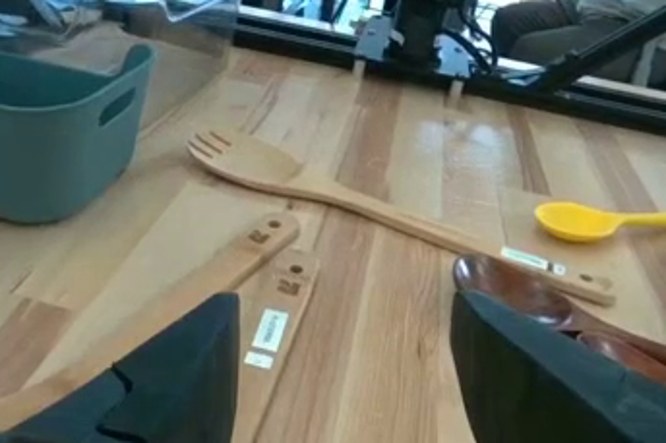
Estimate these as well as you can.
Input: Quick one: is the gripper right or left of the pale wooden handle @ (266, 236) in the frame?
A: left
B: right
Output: B: right
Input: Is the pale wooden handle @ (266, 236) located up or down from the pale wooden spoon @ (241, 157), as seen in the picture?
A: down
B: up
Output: A: down
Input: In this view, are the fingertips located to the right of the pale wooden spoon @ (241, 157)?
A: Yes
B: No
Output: A: Yes
